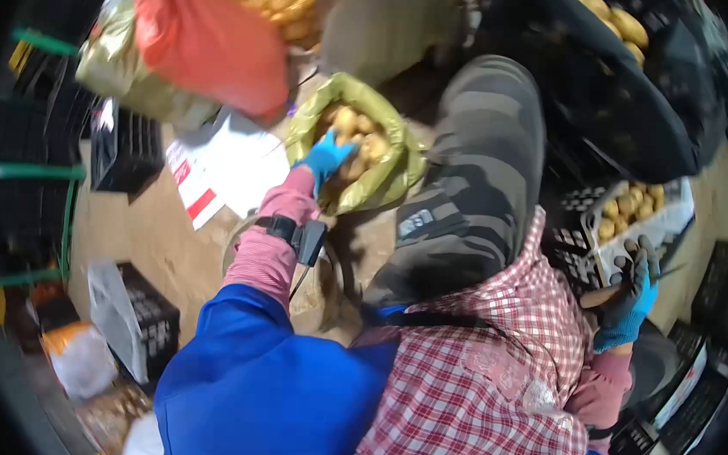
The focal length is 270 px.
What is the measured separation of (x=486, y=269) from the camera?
0.315 metres

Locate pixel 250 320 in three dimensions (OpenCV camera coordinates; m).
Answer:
(-0.103, 0.085, 0.216)

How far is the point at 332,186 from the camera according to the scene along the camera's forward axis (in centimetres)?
60.8

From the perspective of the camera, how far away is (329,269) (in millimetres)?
774

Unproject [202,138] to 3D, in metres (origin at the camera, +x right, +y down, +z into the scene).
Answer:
(-0.614, -0.331, 0.829)

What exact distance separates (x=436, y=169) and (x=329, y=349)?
0.228 metres

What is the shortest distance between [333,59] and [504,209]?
54.3 cm

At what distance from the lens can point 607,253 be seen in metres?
0.477

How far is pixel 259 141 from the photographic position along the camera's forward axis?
31.18 inches

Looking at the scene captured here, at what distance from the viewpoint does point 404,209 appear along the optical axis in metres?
0.362

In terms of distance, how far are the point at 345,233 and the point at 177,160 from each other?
0.775m

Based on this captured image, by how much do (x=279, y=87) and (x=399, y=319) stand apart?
74.4cm

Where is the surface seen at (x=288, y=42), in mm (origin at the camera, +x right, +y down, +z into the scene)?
(-234, -558, 643)

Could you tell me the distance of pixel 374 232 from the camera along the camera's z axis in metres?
0.725

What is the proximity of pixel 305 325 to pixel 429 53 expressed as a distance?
2.844ft

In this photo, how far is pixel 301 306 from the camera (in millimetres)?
788

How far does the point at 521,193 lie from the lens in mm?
277
